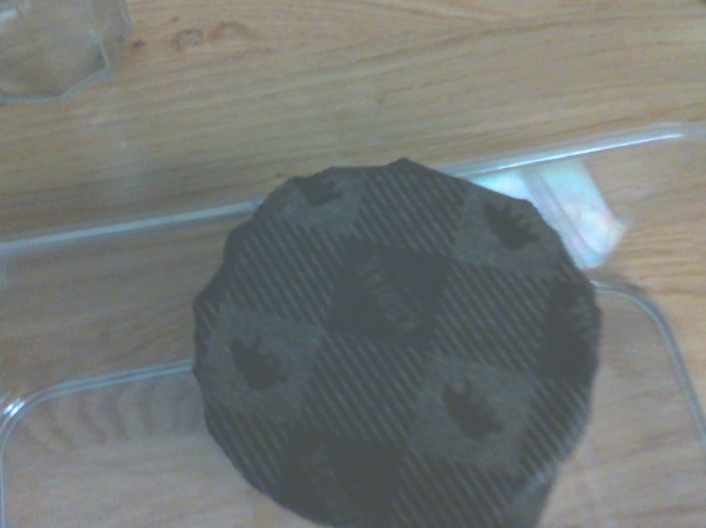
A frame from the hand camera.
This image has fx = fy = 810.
> Depth estimate for the surface at (x=123, y=480), please.
A. 12.2 centimetres B. 3.2 centimetres C. 6.3 centimetres D. 23.8 centimetres
D
> Depth estimate for the surface at (x=314, y=27), please.
A. 59.6 centimetres B. 16.1 centimetres C. 115.0 centimetres D. 31.0 centimetres
D
> Depth estimate for the surface at (x=695, y=133), please.
A. 6.4 centimetres B. 13.9 centimetres C. 30.2 centimetres
C
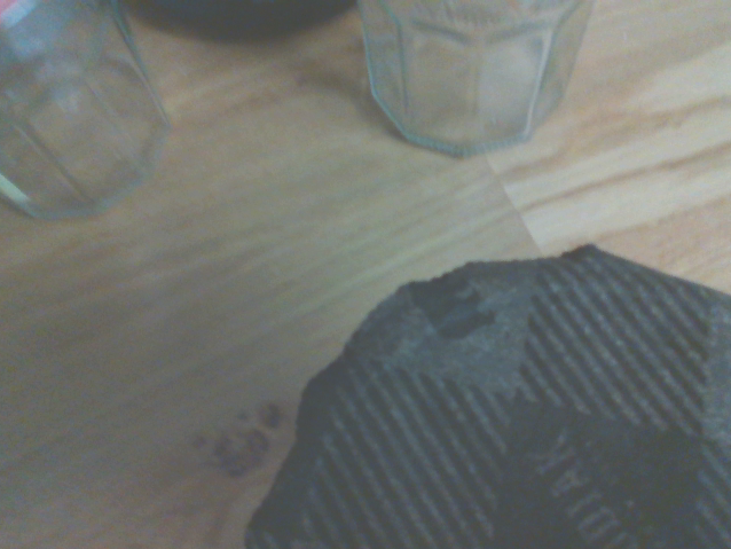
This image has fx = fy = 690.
> Depth estimate for the surface at (x=112, y=241), please.
A. 12.6 centimetres B. 24.3 centimetres C. 6.5 centimetres D. 3.4 centimetres
B
> Depth estimate for the surface at (x=30, y=321), please.
A. 23.1 centimetres B. 157.2 centimetres C. 82.9 centimetres D. 43.7 centimetres
A
> Depth estimate for the surface at (x=206, y=515), please.
A. 35.1 centimetres B. 104.1 centimetres C. 20.4 centimetres D. 60.5 centimetres
C
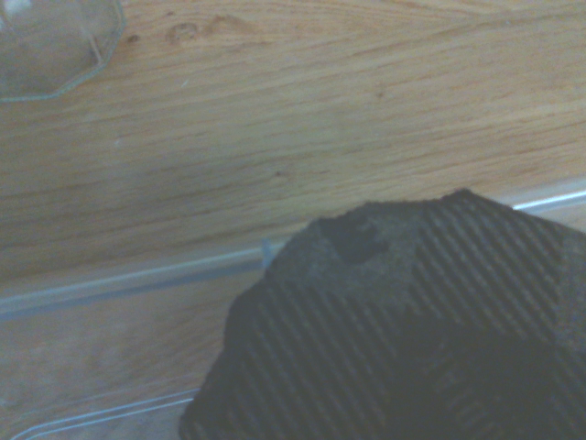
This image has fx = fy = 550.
> Depth estimate for the surface at (x=549, y=201), please.
A. 35.1 centimetres B. 18.7 centimetres
B
> Depth estimate for the surface at (x=509, y=133), please.
A. 4.3 centimetres B. 42.0 centimetres C. 9.2 centimetres D. 19.6 centimetres
D
> Depth estimate for the surface at (x=447, y=302), please.
A. 5.5 centimetres B. 3.3 centimetres C. 9.0 centimetres
C
